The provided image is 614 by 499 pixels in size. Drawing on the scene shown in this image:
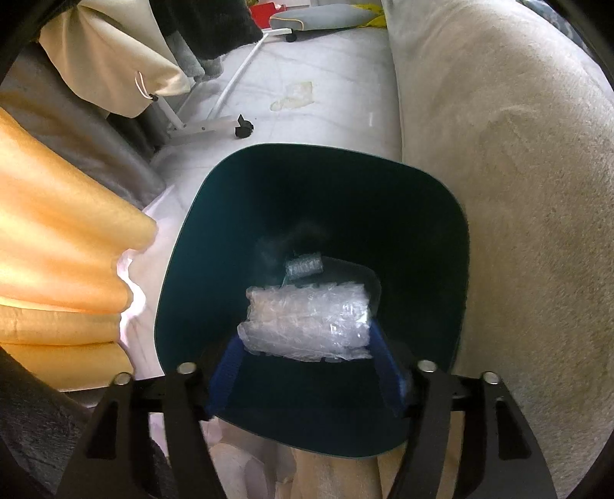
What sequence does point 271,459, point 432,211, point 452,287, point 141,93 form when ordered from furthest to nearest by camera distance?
1. point 271,459
2. point 141,93
3. point 432,211
4. point 452,287

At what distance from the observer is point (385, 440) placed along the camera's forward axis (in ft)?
0.410

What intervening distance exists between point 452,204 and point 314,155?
115 mm

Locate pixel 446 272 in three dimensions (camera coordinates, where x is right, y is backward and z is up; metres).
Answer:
(0.113, -0.166, -0.011)

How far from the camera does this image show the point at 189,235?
0.181m

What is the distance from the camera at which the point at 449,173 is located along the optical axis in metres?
0.168

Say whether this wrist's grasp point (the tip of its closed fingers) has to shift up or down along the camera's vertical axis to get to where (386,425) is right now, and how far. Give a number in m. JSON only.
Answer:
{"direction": "down", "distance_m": 0.096}

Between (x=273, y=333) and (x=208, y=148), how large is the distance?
624mm

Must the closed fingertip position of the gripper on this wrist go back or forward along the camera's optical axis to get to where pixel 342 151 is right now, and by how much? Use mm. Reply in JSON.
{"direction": "forward", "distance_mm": 37}

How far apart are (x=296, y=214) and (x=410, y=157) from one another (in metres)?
0.194

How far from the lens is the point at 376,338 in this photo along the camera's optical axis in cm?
9.3

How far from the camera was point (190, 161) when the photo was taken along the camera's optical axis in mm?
560

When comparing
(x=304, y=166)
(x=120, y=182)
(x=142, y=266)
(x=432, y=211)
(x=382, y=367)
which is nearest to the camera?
(x=382, y=367)

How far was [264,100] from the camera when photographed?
0.585 m

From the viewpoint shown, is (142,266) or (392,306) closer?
(392,306)

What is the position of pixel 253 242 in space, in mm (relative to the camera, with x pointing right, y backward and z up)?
(-68, -299, 21)

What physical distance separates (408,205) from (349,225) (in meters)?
0.107

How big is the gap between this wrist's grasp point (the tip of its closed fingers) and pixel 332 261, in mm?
298

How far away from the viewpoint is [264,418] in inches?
5.94

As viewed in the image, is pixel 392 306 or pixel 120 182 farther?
pixel 120 182

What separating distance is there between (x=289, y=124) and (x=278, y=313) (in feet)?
1.879

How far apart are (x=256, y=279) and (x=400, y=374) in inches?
11.27

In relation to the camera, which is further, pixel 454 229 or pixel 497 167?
pixel 454 229

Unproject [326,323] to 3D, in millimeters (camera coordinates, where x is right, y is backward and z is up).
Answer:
(9, -100, -28)

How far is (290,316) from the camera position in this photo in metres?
0.105

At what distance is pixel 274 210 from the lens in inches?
11.10

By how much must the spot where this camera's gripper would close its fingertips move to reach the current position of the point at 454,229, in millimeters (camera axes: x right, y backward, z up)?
(111, -23, 58)
